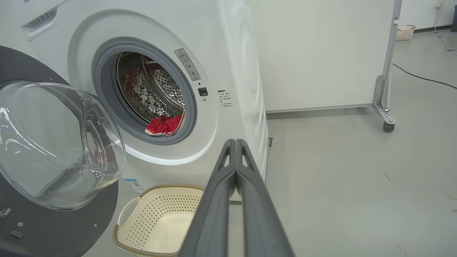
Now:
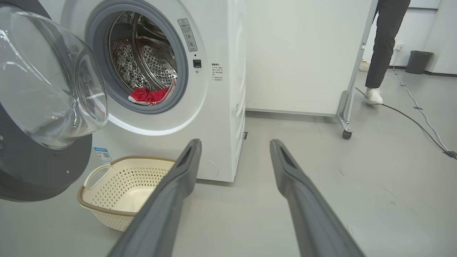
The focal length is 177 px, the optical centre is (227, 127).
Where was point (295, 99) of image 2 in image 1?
[320, 94]
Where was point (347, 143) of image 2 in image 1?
[389, 137]
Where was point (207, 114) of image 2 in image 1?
[223, 139]
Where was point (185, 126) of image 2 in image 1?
[203, 153]
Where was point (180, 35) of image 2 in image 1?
[179, 66]
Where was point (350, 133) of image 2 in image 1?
[392, 125]
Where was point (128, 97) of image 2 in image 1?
[145, 130]
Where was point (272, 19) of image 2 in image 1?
[281, 12]
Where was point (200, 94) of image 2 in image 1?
[211, 121]
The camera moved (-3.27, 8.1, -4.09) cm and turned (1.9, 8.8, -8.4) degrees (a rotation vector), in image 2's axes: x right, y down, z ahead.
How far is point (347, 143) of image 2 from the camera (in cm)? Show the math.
In image 1: (389, 137)
Lens distortion: too large to triangulate
Estimated depth ≈ 86.6 cm
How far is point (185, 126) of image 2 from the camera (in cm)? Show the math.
In image 1: (203, 153)
Lens distortion: small
Without the rotation = (203, 153) rotated by (-1.9, -8.8, 8.4) degrees = (170, 154)
Shift in y = 154 - 126 = 28 px
Pixels from centre = 154 - 127 = 27 px
Depth = (focal length × move down - pixels from centre × move ahead) / shift = (177 × 8.1 - 27 × (-4.09)) / 28 = (1433.7 - (-110.43)) / 28 = 1544.13 / 28 = 55.1 cm
